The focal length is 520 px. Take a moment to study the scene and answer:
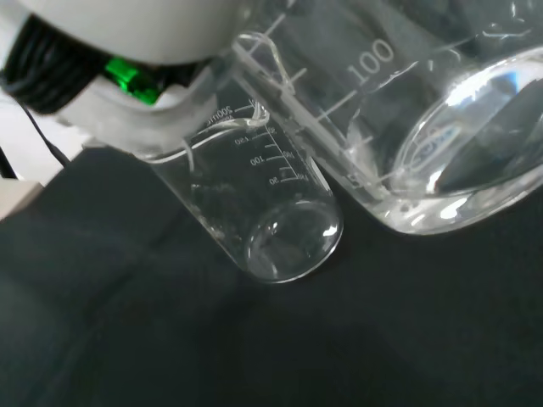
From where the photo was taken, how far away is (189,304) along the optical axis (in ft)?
0.93

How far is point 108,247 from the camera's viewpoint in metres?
0.37

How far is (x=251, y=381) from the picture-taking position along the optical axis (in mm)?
228

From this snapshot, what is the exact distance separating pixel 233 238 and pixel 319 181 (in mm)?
54

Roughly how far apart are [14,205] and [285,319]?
0.38m

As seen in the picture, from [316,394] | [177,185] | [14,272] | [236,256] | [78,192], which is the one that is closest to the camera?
[316,394]

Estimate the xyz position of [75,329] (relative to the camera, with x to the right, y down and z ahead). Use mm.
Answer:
(-121, 76, 318)

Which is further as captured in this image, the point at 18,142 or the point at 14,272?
the point at 18,142

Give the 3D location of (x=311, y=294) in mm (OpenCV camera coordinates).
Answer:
(18, 43, 247)

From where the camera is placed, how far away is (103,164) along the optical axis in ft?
1.57

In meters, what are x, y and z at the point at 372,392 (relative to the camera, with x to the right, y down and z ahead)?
(0.037, 0.072, 0.199)

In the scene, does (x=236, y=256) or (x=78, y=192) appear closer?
(x=236, y=256)

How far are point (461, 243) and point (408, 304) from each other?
0.120 ft

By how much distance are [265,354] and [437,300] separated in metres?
0.08

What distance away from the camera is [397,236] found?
24.6 centimetres

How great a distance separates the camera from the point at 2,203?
0.54 metres

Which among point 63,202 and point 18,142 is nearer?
point 63,202

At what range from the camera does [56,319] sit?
0.34 meters

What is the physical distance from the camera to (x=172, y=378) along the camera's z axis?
0.25 meters

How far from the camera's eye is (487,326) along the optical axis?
195 millimetres

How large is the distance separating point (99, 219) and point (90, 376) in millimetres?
153

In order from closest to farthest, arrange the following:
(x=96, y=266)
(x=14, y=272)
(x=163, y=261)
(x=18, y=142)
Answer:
(x=163, y=261)
(x=96, y=266)
(x=14, y=272)
(x=18, y=142)
